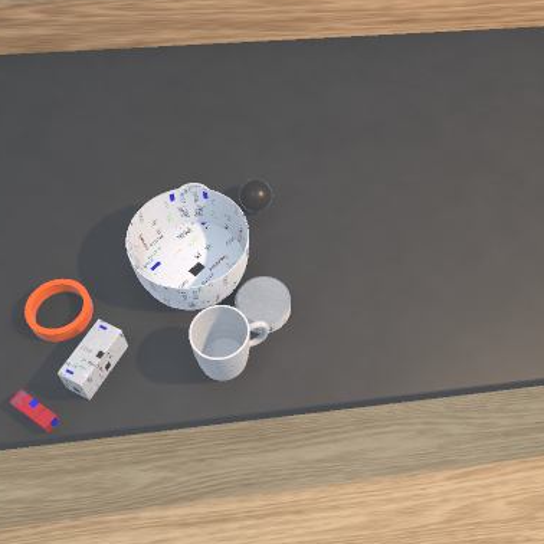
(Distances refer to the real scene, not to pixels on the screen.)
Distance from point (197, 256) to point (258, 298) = 0.139 m
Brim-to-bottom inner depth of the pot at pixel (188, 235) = 0.081 m
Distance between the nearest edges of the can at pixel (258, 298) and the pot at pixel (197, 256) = 0.008 m
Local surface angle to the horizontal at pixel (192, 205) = 84°
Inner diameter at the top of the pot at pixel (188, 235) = 0.181 m
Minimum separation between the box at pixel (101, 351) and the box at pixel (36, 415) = 0.039 m
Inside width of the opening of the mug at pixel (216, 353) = 0.077 m
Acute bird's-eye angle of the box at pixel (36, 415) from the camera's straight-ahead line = 54°
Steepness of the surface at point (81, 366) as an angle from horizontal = 0°
